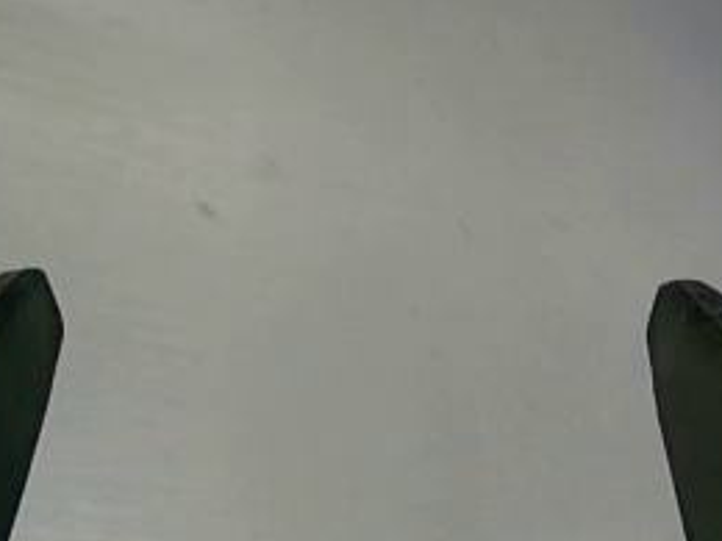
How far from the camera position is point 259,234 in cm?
27.2

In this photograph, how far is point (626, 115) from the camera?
1.130 ft

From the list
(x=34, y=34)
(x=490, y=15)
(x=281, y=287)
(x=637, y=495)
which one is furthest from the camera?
(x=637, y=495)

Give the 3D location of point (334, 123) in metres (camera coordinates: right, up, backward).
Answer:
(-0.007, 0.039, -0.282)

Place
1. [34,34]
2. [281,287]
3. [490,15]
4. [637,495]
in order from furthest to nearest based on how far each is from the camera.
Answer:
[637,495] > [490,15] > [281,287] > [34,34]

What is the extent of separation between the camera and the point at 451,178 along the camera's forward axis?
30.5 cm

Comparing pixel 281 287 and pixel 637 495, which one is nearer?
pixel 281 287

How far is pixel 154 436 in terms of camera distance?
0.259 meters

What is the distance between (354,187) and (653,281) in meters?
0.121

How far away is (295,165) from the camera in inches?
10.90

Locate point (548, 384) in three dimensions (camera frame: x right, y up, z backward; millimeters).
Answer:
(56, -34, -330)

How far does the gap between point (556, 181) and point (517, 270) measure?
3.1 centimetres

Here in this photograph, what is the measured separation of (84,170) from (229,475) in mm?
82

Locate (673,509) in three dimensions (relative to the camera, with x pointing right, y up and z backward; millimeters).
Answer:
(103, -78, -363)

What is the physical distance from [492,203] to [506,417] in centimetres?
6.2

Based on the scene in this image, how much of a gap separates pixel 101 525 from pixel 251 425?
4.2 centimetres

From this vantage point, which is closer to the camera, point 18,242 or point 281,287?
point 18,242

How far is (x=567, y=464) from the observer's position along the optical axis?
33.5cm

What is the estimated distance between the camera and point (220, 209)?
266mm

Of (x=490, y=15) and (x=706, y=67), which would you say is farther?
(x=706, y=67)

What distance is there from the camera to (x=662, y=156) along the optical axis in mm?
355

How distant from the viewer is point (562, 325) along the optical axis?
332 millimetres

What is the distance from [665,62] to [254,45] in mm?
154
